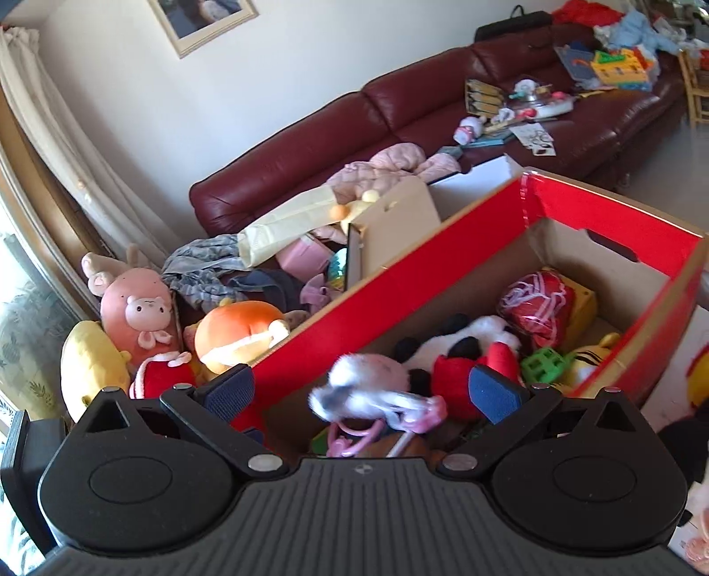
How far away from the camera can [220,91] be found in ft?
4.076

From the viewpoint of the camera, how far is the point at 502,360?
0.949 feet

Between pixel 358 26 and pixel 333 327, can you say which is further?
pixel 358 26

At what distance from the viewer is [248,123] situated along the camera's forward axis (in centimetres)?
134.6

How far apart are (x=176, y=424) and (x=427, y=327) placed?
37.2 centimetres

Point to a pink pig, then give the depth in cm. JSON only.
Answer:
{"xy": [133, 310], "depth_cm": 68.1}

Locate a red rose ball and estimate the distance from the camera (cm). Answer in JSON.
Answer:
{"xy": [536, 305], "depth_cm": 36.1}

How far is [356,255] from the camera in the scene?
77.5 cm

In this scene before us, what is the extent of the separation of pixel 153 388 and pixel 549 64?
231.7 cm

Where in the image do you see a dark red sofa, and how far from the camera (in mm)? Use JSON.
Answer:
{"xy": [399, 115], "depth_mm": 1355}

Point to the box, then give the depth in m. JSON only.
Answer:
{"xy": [443, 248], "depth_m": 0.386}

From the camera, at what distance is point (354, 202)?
891 mm

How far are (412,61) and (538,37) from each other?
0.852 meters

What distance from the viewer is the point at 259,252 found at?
2.900 ft

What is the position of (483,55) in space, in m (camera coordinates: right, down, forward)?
(0.632, -1.238, 1.359)

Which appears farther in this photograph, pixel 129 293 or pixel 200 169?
pixel 200 169

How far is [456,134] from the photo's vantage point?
1262 millimetres

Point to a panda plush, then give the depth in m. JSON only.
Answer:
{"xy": [461, 340], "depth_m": 0.358}

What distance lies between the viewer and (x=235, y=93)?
126.9 cm

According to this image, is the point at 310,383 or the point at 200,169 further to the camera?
the point at 200,169

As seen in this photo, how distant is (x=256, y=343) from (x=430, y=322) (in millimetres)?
334

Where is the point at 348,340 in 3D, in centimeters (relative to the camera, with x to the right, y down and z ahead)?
(-1.9, 6.2, 39.7)
